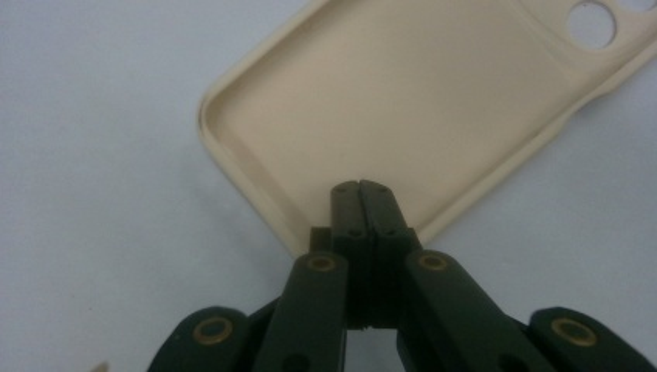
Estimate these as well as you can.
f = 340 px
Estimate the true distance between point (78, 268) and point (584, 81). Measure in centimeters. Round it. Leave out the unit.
19
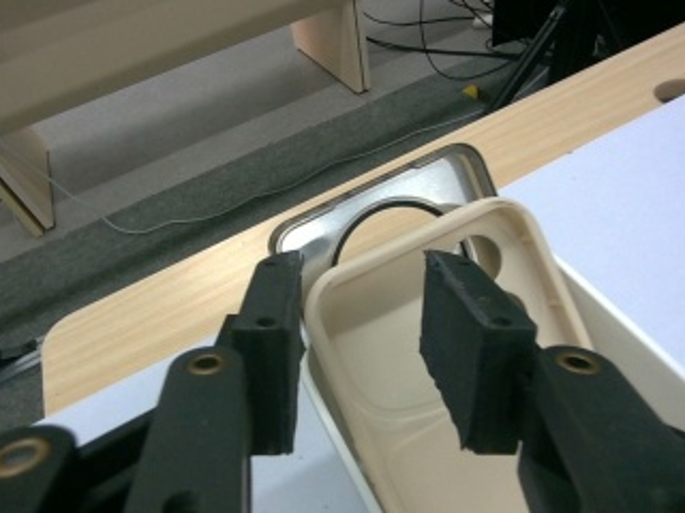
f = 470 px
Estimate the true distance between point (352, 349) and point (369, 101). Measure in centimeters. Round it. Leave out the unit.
163
